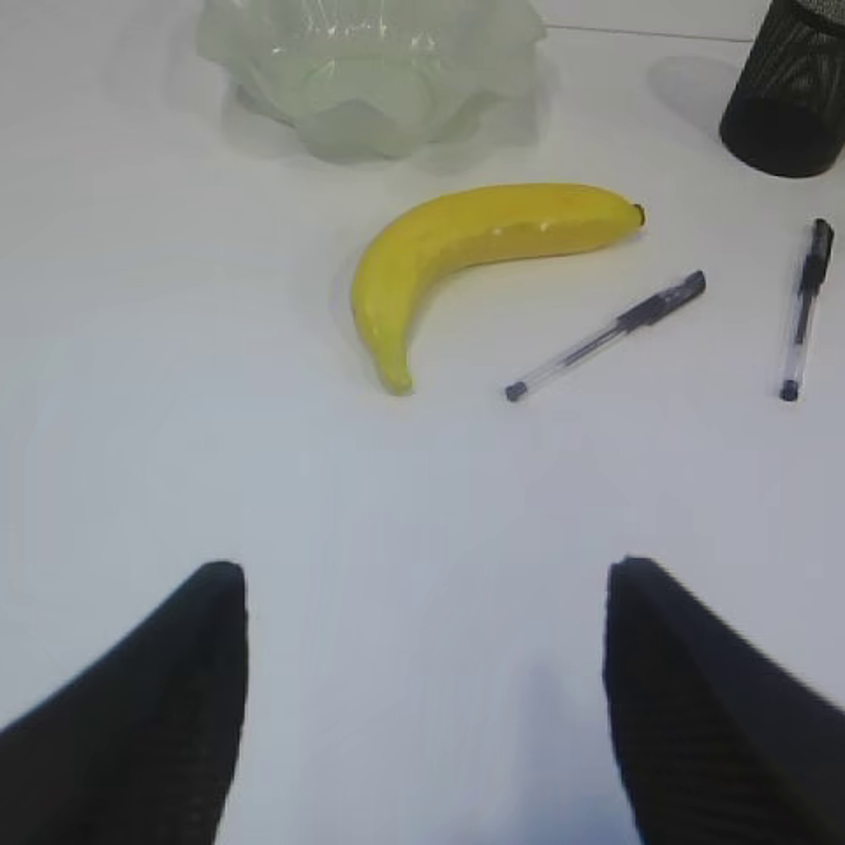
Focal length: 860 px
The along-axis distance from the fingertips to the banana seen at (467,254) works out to 36.7 centimeters.
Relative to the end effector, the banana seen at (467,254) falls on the right.
